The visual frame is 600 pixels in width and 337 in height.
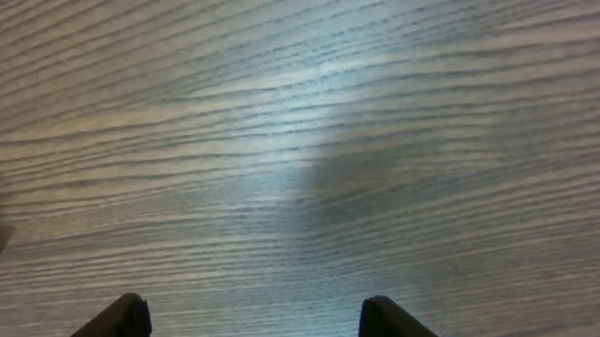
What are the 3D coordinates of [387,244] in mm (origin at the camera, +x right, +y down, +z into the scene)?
(49, 43, 258)

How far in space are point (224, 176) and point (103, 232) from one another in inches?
3.48

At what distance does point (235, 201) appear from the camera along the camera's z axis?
0.262m

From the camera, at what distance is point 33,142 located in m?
0.268

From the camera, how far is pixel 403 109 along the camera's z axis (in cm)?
24.9

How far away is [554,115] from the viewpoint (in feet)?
0.801

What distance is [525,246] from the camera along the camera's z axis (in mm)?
253

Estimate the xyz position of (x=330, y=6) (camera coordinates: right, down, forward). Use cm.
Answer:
(1.6, -9.0, 24.6)

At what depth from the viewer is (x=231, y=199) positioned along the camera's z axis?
0.262 meters

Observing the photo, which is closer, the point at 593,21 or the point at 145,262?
the point at 593,21

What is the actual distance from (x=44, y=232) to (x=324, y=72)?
205 millimetres

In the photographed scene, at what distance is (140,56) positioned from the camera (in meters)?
0.256

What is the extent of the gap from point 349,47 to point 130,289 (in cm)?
19.9

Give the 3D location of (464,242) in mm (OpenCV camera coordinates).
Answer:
(89, 40, 255)

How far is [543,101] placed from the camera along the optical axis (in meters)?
0.244

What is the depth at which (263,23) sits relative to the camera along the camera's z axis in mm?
249

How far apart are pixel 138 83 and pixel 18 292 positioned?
0.540 ft

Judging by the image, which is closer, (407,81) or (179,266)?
(407,81)

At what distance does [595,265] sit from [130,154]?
0.873ft

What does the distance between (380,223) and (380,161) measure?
3.5cm
